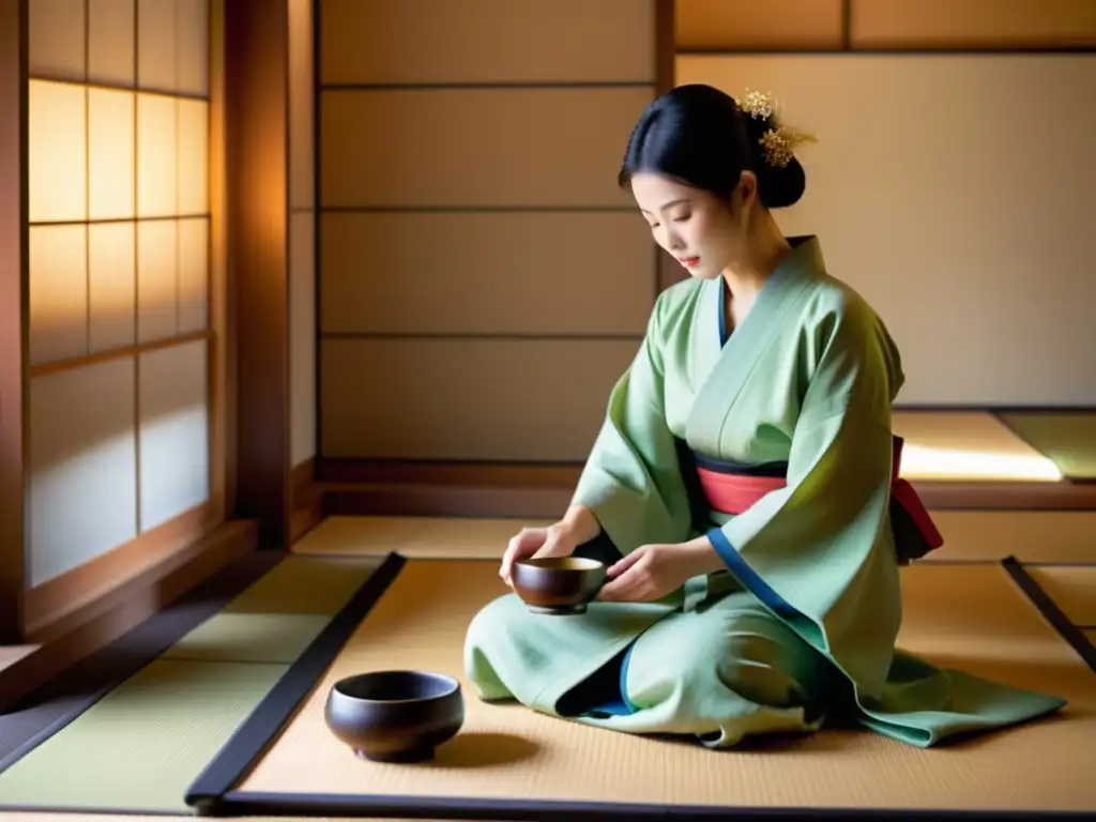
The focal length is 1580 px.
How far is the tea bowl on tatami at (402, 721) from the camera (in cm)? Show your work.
Edges: (323, 715), (464, 715)
Physical size: about 22.9 cm
Size in pixels = 464 - 323 = 141 px
Distance = focal length * physical size / size in pixels = 1580 * 22.9 / 141 = 256.6 cm
